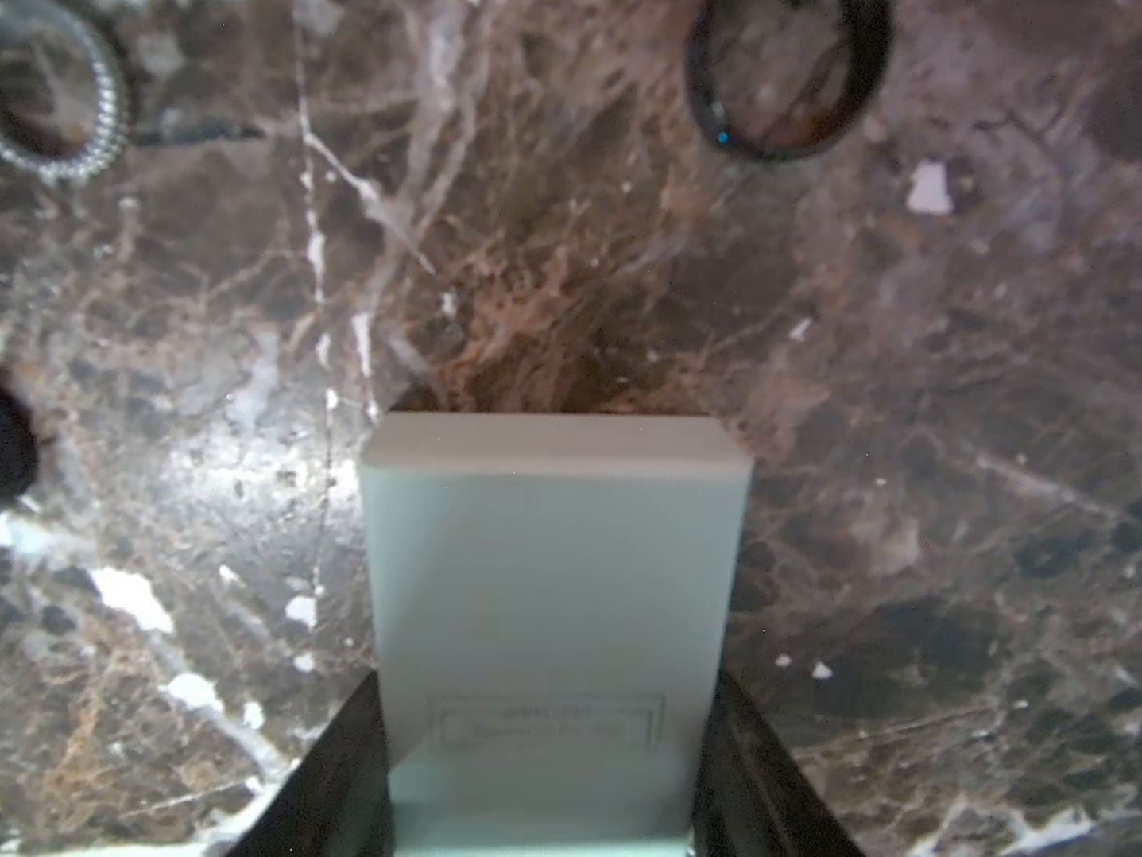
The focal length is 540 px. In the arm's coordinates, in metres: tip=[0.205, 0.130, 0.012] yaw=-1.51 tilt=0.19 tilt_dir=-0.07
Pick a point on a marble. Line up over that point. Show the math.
Marble: pixel (419, 199)
Spot straight below the gripper: (543, 678)
Error right in the image ≈ -0.017 m
Error up in the image ≈ 0.078 m
Image right, in the arm's axes = (cos(yaw), sin(yaw)) = (cos(-1.51), sin(-1.51)) = (0.061, -0.998)
Image up, in the arm's axes = (-sin(yaw), cos(yaw)) = (0.998, 0.061)
Move = error right · image right + error up · image up = -0.017 · (0.061, -0.998) + 0.078 · (0.998, 0.061) = (0.077, 0.022) m
Target = tip + move = (0.205, 0.130) + (0.077, 0.022) = (0.282, 0.152) m
Length of the move = √(0.077² + 0.022²) = 0.080 m
Lined up before moving (within 0.02 m)? 0.080 ≥ 0.02, so no
